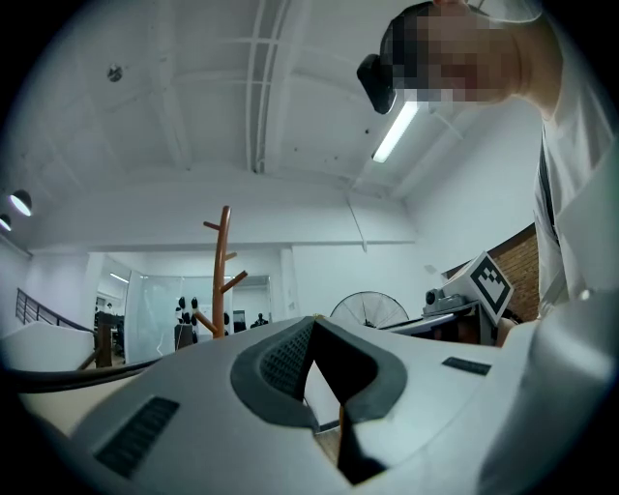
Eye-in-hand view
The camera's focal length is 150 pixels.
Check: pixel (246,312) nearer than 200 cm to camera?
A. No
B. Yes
A
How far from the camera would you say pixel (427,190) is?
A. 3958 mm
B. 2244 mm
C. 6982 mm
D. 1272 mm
B
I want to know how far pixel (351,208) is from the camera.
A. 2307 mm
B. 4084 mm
A
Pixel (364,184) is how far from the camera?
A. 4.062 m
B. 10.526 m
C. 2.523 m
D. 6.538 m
C
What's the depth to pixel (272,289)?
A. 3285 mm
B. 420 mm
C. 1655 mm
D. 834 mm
A
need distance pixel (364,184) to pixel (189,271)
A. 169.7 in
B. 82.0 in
A
